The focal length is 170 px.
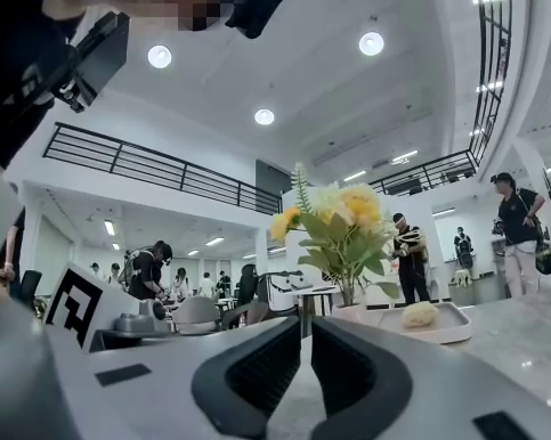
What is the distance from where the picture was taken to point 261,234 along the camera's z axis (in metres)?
4.455

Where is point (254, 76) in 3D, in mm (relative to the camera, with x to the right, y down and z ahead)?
(-675, -3701, 3850)

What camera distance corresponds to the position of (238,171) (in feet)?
15.968

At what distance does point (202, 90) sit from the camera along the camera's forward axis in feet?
13.344

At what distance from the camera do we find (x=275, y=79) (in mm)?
3912

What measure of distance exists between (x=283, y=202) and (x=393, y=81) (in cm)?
489.4

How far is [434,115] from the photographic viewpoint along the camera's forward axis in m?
4.053

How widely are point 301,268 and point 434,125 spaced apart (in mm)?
7139

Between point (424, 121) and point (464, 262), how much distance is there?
16.919 ft

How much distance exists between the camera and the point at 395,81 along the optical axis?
3458 millimetres

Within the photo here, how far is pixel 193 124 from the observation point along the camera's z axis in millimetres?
4386

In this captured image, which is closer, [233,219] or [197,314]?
[197,314]

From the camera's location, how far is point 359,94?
410.7 cm

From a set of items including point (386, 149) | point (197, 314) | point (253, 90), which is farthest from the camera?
point (386, 149)

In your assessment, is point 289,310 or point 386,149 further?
point 386,149

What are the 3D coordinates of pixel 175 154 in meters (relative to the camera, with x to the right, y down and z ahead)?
(-2.394, -1.527, 3.813)

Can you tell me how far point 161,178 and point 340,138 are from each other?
18.970 ft

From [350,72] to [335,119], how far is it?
1.647 m

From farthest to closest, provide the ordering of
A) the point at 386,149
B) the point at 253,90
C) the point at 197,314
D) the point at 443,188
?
the point at 386,149 > the point at 253,90 > the point at 443,188 > the point at 197,314

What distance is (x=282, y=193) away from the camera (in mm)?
5721

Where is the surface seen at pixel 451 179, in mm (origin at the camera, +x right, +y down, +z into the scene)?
(4812, -1228, 3256)

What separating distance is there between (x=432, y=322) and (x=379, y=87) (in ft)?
19.820
